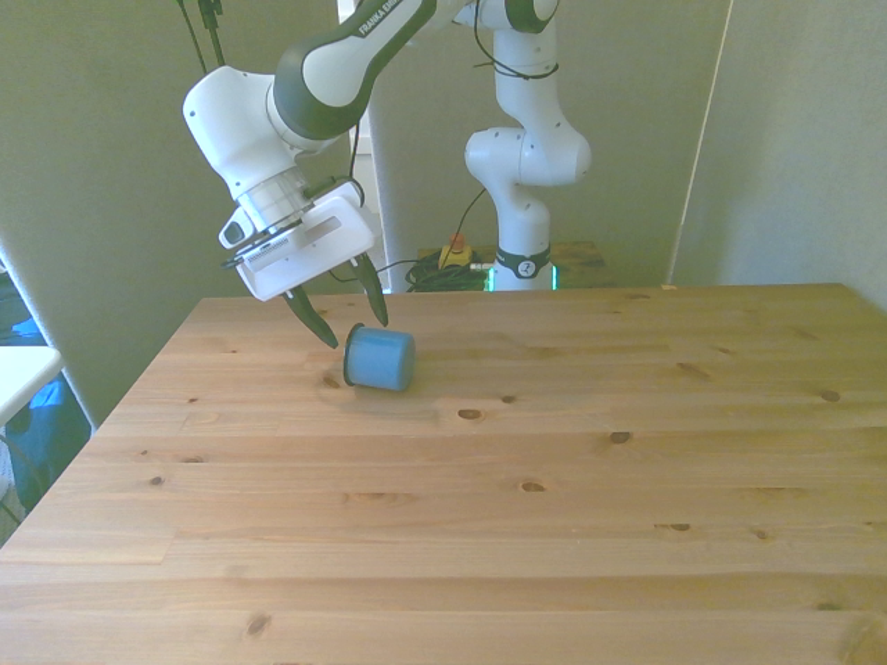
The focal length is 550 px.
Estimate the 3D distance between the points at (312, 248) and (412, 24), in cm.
28.6
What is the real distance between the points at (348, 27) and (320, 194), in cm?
18.2
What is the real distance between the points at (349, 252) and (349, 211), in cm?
5.1
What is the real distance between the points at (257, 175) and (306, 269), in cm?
12.5
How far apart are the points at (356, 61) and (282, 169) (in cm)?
14.8
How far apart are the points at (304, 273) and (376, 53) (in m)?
0.269
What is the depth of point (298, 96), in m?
0.564
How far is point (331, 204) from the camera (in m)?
0.639
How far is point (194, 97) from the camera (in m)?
0.598
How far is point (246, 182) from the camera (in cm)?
62.5
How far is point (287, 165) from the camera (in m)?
0.646
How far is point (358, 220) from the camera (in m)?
0.641
